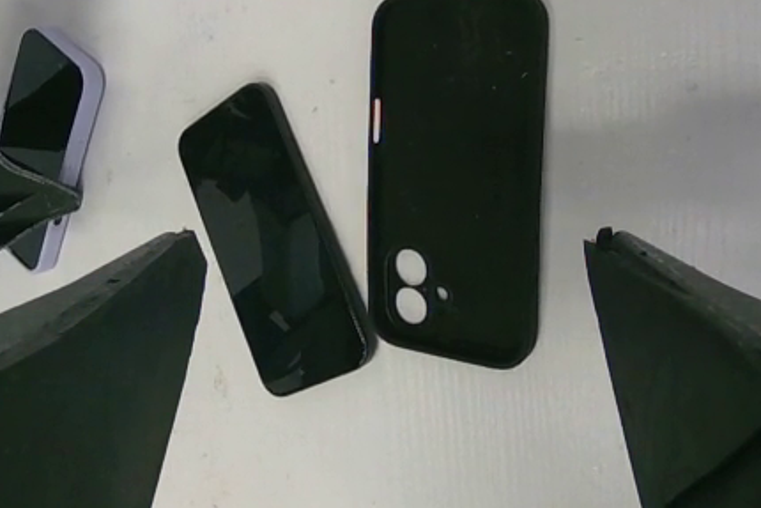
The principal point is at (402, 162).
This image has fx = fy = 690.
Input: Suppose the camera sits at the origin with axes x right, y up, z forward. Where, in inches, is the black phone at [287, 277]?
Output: [-2.2, -2.2, 13.1]
